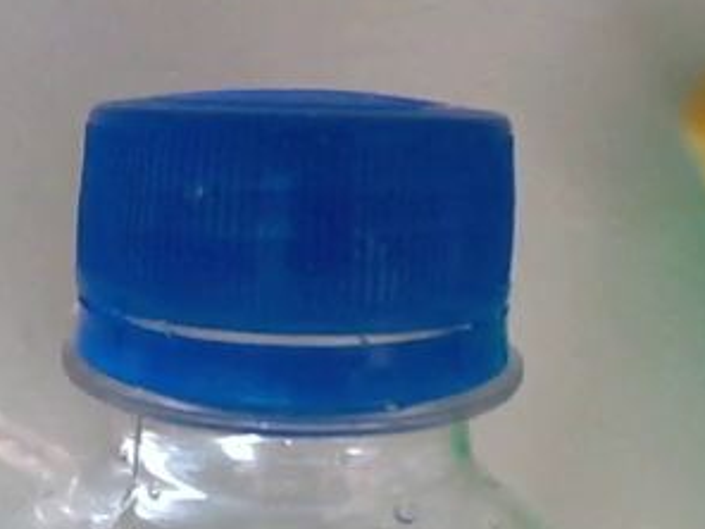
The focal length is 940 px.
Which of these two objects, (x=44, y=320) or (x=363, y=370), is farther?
(x=44, y=320)

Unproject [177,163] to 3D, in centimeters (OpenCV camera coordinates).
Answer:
(-1.2, -0.7, 6.6)

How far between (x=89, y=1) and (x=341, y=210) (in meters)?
0.084

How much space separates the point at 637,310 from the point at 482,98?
0.045 m

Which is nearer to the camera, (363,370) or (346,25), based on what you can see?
(363,370)

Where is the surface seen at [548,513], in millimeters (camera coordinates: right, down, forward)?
(34, 43, 166)

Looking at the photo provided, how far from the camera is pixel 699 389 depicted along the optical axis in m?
0.166

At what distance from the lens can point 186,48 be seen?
0.446ft

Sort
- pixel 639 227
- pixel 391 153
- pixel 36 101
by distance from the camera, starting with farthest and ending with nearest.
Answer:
pixel 639 227, pixel 36 101, pixel 391 153

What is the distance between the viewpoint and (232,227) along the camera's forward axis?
65 millimetres

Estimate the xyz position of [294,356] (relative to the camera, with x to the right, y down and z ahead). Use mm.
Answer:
(-4, 7, 67)

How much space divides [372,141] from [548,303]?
0.097 meters

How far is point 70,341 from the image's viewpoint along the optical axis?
0.141 meters

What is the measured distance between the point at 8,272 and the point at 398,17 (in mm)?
70

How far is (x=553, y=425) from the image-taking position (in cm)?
16.2

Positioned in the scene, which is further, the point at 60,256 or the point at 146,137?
the point at 60,256

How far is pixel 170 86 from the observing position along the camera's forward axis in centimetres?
13.7

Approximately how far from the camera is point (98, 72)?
0.440 ft

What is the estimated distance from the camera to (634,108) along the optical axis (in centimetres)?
15.2

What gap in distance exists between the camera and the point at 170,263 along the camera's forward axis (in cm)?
6.6

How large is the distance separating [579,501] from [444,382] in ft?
0.347

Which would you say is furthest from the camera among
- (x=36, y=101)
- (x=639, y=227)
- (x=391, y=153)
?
(x=639, y=227)
